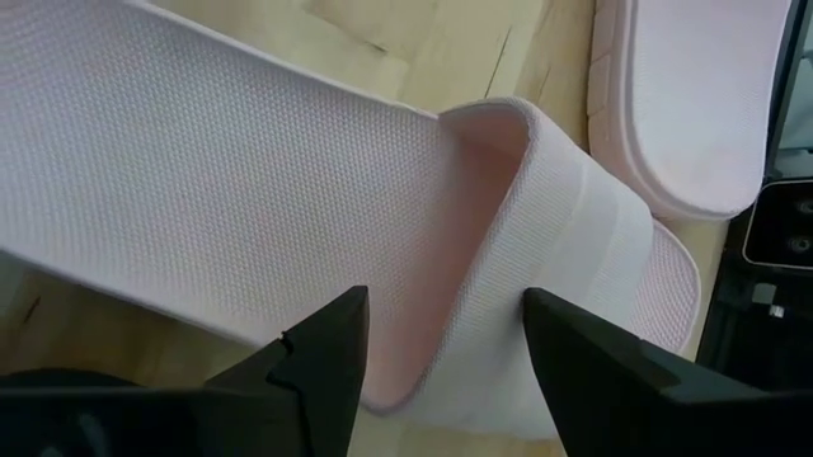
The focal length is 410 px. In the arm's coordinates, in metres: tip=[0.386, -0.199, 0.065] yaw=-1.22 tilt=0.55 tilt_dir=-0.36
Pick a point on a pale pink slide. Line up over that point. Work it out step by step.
Pale pink slide: at (684, 51)
Where the gripper would land: (448, 304)
Error right in the picture: about 0.118 m
Error up in the picture: about 0.098 m
Picture right, in the arm's axes = (cos(yaw), sin(yaw)) = (cos(-1.22), sin(-1.22)) = (0.344, -0.939)
Picture up, in the arm's axes = (-sin(yaw), cos(yaw)) = (0.939, 0.344)
Move = error right * picture right + error up * picture up = 0.118 * (0.344, -0.939) + 0.098 * (0.939, 0.344) = (0.133, -0.077) m
New position = tip + move = (0.386, -0.199) + (0.133, -0.077) = (0.519, -0.276) m
Length of the move = sqrt(0.133^2 + (-0.077)^2) = 0.154 m
Lined up before the move (within 0.02 m)? 0.154 >= 0.02, so no
